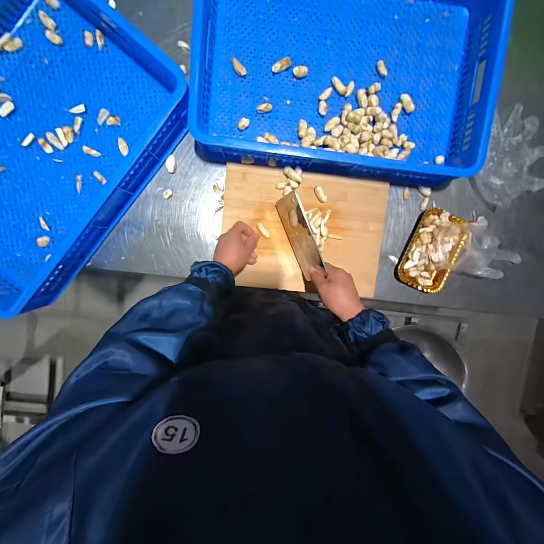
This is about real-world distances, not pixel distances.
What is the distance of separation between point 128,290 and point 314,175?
120.3cm

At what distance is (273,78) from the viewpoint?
0.542 meters

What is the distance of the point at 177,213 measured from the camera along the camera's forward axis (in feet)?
1.884

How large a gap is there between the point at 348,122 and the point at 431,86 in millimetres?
217

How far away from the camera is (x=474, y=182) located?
58.4 centimetres

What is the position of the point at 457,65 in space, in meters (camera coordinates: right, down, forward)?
(0.417, -0.465, 0.552)

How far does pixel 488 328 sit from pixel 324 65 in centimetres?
177.7

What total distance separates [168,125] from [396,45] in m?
0.528

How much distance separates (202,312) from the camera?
0.389 metres

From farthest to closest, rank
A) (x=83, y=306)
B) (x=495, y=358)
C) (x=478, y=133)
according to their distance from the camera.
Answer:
1. (x=495, y=358)
2. (x=83, y=306)
3. (x=478, y=133)

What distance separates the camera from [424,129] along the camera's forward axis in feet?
1.870

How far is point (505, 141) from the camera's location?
575mm

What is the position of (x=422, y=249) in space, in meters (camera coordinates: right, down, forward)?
(0.361, -0.054, 0.588)

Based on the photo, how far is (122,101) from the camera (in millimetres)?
532

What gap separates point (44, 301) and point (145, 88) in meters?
0.512

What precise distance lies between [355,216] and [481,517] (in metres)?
0.517

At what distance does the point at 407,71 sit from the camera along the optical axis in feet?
1.816

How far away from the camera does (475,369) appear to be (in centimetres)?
164.1

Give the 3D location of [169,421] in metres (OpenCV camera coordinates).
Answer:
(-0.077, 0.111, 0.183)

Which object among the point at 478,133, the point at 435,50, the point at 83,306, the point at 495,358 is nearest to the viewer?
the point at 478,133

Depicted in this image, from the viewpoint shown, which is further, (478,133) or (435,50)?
(435,50)

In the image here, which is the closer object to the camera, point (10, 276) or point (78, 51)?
point (78, 51)

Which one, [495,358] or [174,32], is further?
[495,358]
